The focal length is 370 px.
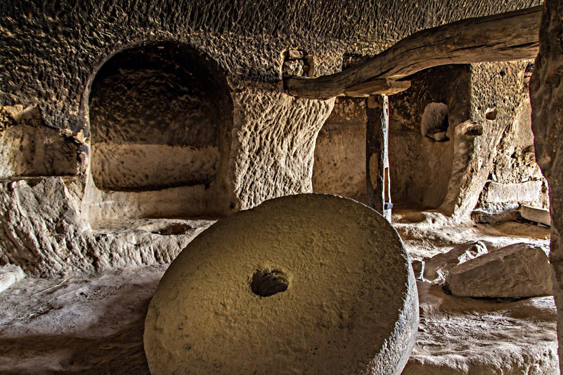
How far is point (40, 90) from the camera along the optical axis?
2830 millimetres

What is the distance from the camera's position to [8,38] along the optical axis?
269 cm

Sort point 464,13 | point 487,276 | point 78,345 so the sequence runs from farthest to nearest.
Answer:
1. point 464,13
2. point 487,276
3. point 78,345

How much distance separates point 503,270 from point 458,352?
787mm

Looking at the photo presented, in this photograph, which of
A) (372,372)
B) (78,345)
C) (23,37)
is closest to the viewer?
(372,372)

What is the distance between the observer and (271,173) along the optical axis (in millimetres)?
3934

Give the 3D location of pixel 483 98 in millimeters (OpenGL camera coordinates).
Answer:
(2383, 1052, -4402)

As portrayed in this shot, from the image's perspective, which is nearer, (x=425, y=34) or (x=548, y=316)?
(x=548, y=316)

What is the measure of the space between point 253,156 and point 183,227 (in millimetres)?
983

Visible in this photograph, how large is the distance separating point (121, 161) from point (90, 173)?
0.43 meters

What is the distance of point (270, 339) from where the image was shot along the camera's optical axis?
1505 mm

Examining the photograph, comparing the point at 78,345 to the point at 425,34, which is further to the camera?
the point at 425,34

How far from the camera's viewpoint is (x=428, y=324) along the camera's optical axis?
2.09 metres

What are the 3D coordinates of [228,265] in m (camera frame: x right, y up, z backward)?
(-0.27, -0.40, -1.90)

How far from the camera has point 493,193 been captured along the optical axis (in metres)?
4.80

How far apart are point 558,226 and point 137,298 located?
2.29m

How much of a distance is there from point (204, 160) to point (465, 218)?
3.27 meters

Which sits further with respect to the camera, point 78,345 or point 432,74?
point 432,74

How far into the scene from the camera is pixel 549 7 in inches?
46.1

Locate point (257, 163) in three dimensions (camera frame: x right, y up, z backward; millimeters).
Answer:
(-248, 243, -3830)

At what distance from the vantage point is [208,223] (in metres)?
3.60

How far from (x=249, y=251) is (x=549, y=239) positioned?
4.09 metres

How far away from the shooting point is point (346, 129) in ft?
17.1
